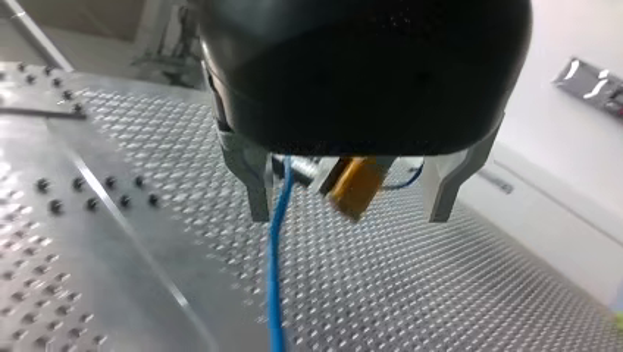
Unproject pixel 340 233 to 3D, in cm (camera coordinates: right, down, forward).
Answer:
(3.0, 5.6, 56.4)

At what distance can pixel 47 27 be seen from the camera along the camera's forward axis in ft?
8.082

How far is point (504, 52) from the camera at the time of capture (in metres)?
0.077

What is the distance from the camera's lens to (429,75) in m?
0.079

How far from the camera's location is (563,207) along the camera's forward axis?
1142 mm

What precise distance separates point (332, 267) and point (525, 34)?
1.408ft

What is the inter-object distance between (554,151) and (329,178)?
1131 millimetres

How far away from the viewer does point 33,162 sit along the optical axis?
411mm

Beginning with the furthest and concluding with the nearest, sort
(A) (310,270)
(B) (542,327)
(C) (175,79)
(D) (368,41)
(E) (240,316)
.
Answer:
1. (C) (175,79)
2. (B) (542,327)
3. (A) (310,270)
4. (E) (240,316)
5. (D) (368,41)

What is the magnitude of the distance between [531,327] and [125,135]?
1.857 feet

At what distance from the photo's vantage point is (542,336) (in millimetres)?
584

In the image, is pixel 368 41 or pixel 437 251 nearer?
pixel 368 41

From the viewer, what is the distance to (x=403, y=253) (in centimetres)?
60.0

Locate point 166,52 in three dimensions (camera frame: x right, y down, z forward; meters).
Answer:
(-0.781, -0.721, 2.336)

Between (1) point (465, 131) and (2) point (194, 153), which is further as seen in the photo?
(2) point (194, 153)

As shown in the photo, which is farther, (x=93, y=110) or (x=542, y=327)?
(x=542, y=327)

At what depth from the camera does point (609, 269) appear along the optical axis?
110.5 cm

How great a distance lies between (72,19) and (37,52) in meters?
2.200

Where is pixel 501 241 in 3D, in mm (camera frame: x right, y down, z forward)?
(343, 95, 830)

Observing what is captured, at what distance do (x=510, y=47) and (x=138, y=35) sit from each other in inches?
125.09

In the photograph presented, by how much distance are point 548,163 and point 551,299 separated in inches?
22.62

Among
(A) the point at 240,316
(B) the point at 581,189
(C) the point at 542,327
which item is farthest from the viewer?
(B) the point at 581,189

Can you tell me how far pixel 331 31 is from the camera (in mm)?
72
